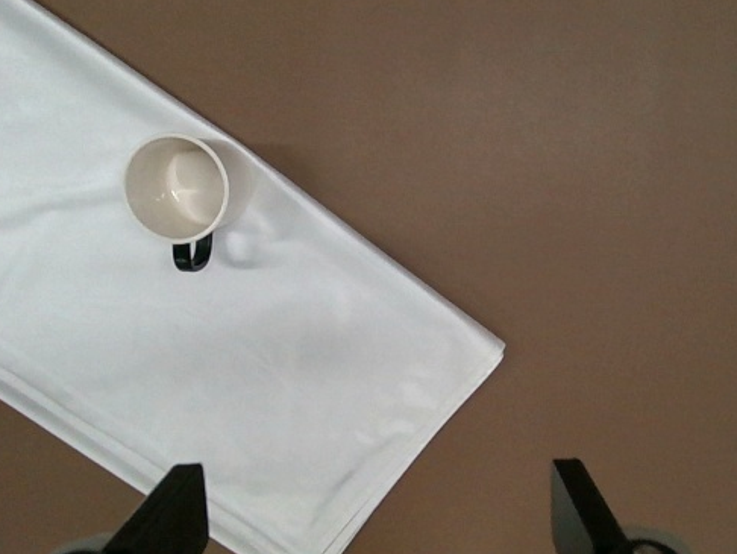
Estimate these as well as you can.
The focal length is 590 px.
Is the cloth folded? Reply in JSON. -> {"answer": "yes"}
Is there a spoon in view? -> No, there isn't.
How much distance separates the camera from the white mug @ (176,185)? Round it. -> Looks like 22 in.
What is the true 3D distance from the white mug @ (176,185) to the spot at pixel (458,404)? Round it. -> Roughly 13 in.
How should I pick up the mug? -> Gently, by its handle or rim.
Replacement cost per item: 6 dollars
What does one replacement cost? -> One replacement costs 6 dollars.
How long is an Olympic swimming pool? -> An Olympic swimming pool is 50 metres long.
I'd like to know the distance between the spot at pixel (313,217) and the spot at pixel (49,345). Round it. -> ~12 in
